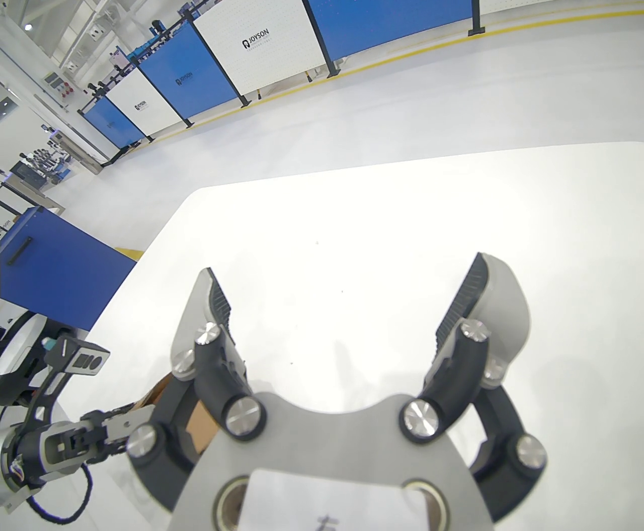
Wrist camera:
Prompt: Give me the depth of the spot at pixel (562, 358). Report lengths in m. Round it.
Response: 0.21 m

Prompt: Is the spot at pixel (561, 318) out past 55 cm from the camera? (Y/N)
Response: N

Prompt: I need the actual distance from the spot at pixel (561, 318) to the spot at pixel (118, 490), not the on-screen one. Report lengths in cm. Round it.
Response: 58 cm

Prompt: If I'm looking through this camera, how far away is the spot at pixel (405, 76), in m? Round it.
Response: 2.17 m

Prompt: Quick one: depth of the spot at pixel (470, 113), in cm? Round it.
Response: 153 cm

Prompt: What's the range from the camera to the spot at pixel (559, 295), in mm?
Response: 240 mm

